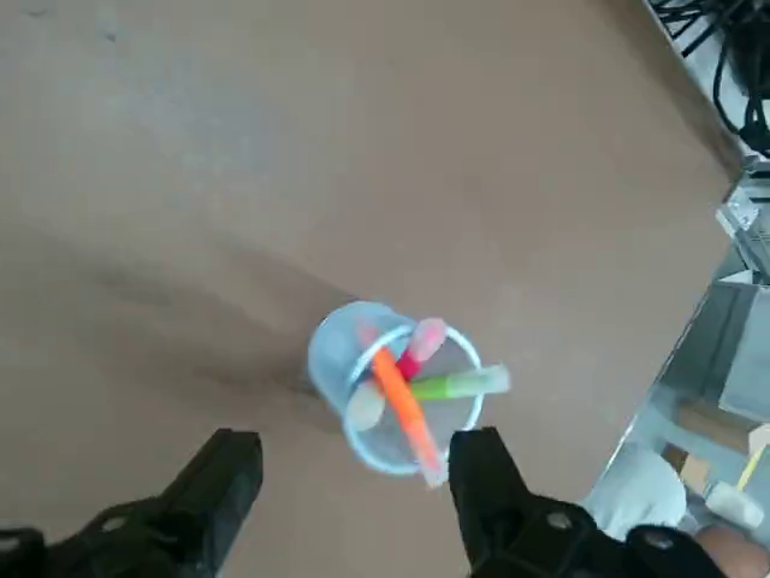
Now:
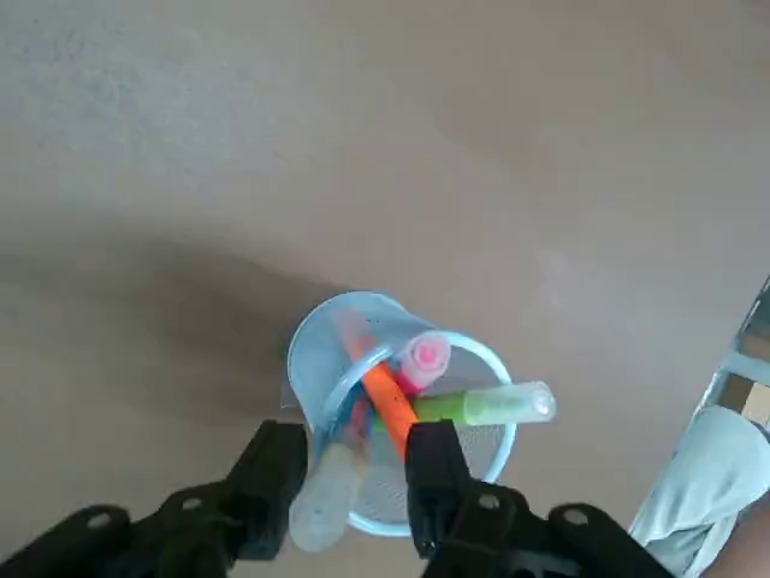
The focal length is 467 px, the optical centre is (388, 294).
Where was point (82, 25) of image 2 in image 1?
[205, 89]
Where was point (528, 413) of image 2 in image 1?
[492, 386]
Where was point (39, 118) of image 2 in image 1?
[162, 146]
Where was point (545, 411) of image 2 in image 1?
[504, 385]
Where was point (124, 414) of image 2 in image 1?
[176, 377]
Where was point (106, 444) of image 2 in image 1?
[158, 399]
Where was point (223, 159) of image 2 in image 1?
[283, 191]
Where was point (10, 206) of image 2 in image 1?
[129, 205]
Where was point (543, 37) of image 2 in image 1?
[520, 134]
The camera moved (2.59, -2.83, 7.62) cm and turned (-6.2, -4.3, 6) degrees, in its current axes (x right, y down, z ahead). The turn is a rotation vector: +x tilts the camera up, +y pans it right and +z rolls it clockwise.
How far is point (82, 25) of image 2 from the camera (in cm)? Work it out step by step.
In image 1: (205, 89)
Lens distortion: small
Without the rotation = (205, 89) rotated by (6.2, 4.3, -6) degrees = (213, 52)
Disparity in x = 213 - 82 = 131 px
Pixels from centre = 213 - 388 = -175 px
Depth = (focal length * move right - pixels from centre * move ahead) / disparity = (467 * 2.59 - (-175) * 7.62) / 131 = (1209.53 - (-1333.5)) / 131 = 2543.03 / 131 = 19.4 cm
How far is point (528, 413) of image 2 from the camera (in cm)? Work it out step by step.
In image 1: (492, 386)
Lens distortion: small
Without the rotation = (492, 386) rotated by (6.2, 4.3, -6) degrees = (534, 323)
Disparity in y = 323 - 413 = -90 px
Pixels from centre = 323 - 294 = 29 px
Depth = (focal length * move down - pixels from centre * move ahead) / disparity = (467 * (-2.83) - 29 * 7.62) / (-90) = (-1321.61 - 220.98) / (-90) = -1542.59 / (-90) = 17.1 cm
